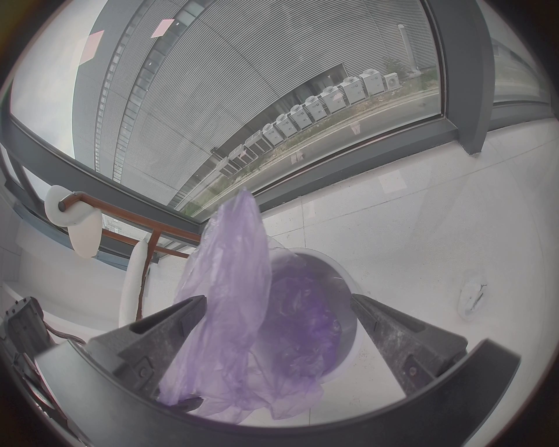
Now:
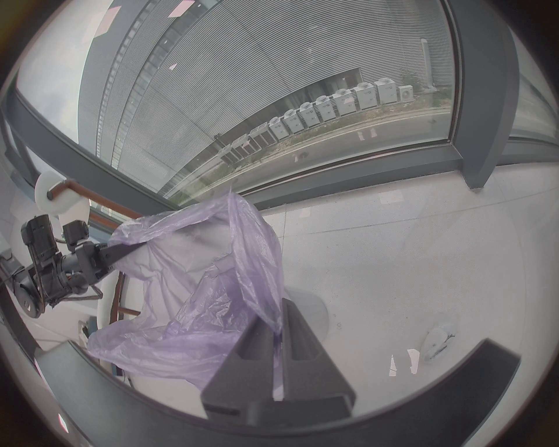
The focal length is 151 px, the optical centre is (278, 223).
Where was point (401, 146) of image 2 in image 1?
[400, 126]
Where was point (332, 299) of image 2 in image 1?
[364, 277]
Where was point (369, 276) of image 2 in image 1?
[395, 249]
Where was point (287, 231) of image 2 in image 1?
[307, 221]
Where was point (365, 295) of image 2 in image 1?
[395, 267]
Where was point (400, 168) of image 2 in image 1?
[403, 146]
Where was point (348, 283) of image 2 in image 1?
[376, 259]
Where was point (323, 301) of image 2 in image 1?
[355, 280]
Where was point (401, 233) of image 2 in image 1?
[416, 203]
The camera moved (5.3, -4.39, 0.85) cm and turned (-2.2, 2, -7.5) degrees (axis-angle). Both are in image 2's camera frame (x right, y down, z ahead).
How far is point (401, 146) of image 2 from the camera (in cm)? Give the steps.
In image 1: (400, 126)
Lens distortion: too large to triangulate
Estimated depth ≈ 36.1 cm
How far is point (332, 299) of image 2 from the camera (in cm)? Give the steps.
In image 1: (364, 277)
Lens distortion: too large to triangulate
Estimated depth ≈ 37.1 cm
